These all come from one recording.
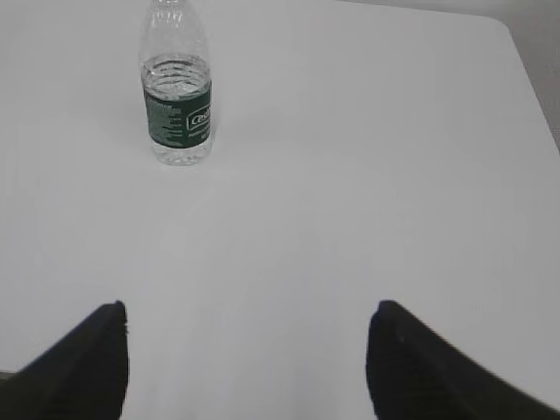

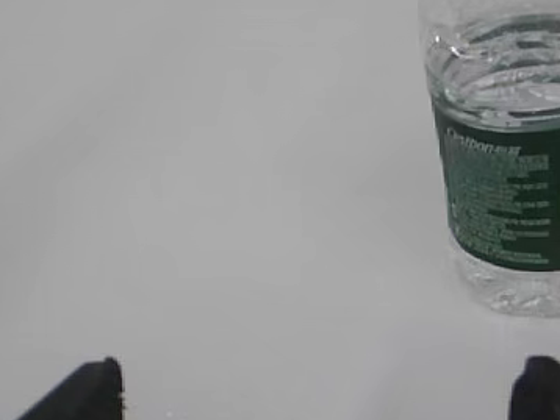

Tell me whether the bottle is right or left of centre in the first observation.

Left

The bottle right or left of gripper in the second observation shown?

Right

